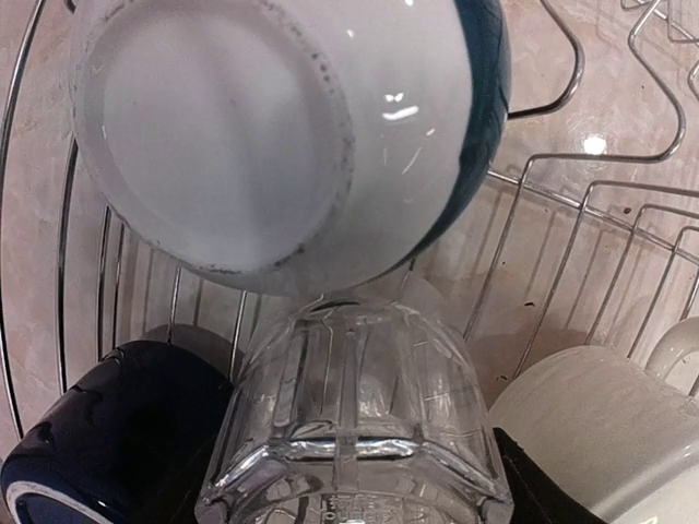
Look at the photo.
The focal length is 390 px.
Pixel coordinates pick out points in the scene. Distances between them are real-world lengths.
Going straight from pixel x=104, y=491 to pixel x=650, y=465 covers 145 millimetres.
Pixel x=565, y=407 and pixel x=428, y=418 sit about 74 millimetres from each other.
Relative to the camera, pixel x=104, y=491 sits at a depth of 77 millimetres.
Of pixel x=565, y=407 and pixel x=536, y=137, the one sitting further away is pixel x=536, y=137.
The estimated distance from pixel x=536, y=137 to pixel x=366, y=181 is 134 millimetres.
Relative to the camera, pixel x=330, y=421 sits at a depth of 70 millimetres.
